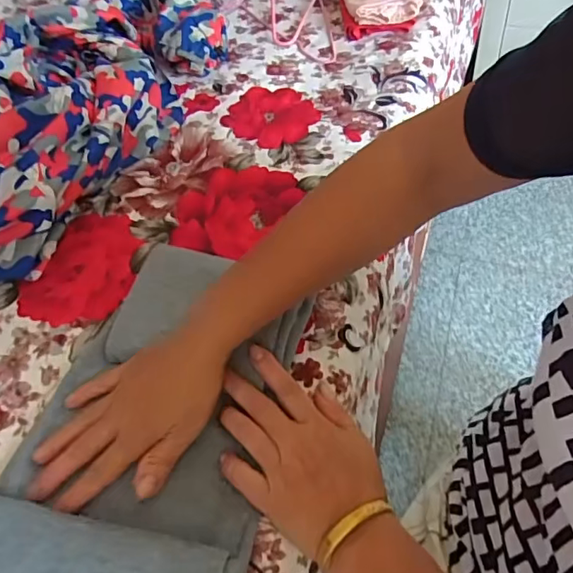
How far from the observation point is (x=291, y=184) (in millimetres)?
561

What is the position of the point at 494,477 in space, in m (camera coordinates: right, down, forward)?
(0.159, 0.138, 0.417)

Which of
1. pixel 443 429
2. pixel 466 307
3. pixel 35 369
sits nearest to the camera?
pixel 35 369

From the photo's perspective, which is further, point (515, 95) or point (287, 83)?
point (287, 83)

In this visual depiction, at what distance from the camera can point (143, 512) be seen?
0.393 m

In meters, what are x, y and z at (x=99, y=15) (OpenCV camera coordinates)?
(-0.233, -0.341, 0.616)

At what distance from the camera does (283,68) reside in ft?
2.220

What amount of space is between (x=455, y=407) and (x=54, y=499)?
25.99 inches

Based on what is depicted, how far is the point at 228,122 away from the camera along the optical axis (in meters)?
0.623

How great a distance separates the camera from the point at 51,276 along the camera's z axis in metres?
0.532

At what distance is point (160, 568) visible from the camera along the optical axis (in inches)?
13.98

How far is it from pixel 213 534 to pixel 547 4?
1068 millimetres

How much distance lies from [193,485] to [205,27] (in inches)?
21.62

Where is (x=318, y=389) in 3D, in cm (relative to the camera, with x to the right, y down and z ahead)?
(2.7, 7.7, 43.8)

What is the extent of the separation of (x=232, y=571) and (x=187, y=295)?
20.9cm

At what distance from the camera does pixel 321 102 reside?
62.9cm

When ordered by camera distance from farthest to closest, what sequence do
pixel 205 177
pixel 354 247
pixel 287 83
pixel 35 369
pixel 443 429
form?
pixel 443 429 → pixel 287 83 → pixel 205 177 → pixel 35 369 → pixel 354 247

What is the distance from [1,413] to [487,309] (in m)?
0.803

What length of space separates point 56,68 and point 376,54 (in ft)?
1.330

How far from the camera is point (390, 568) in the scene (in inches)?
13.62

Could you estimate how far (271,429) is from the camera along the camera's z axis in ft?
1.324

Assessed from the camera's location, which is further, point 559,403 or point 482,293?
point 482,293
